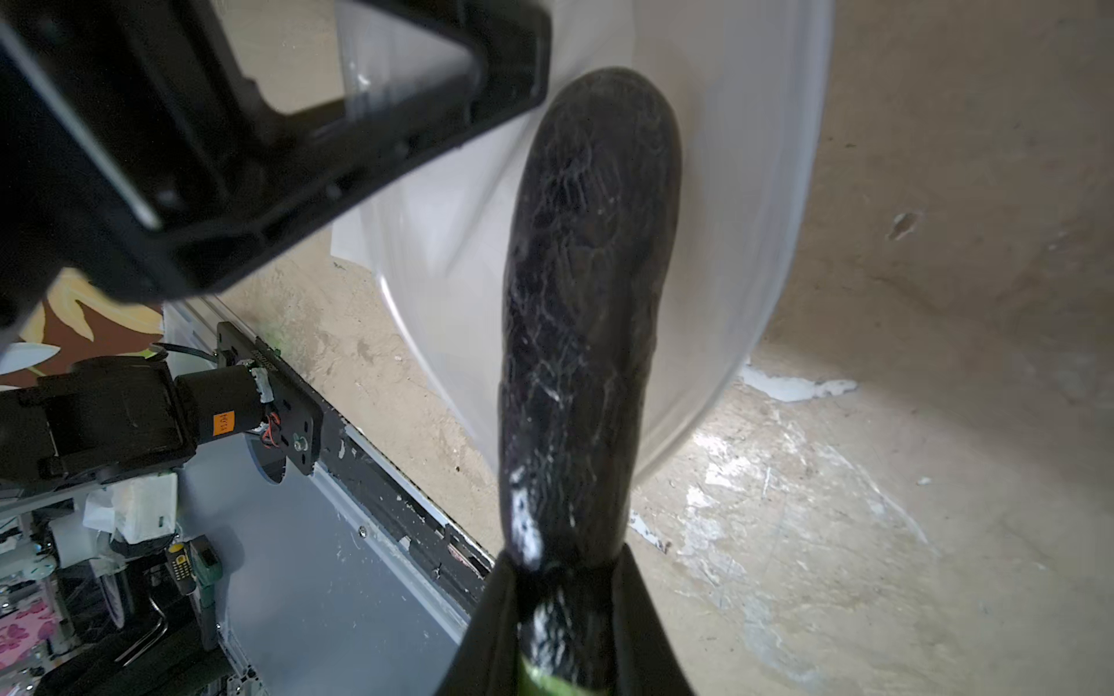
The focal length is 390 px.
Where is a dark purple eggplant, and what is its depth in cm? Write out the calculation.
Pixel: (593, 228)
Opposite edges: (503, 364), (646, 383)
Span in the image = sqrt((646 - 503)^2 + (383 - 364)^2) = 144 px
Real span: about 3.1 cm
Depth = focal length * real span / span in the image = 390 * 3.1 / 144 = 8.4 cm
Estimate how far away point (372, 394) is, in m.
0.314
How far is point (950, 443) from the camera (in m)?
0.135
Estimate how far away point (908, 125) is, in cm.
12.7
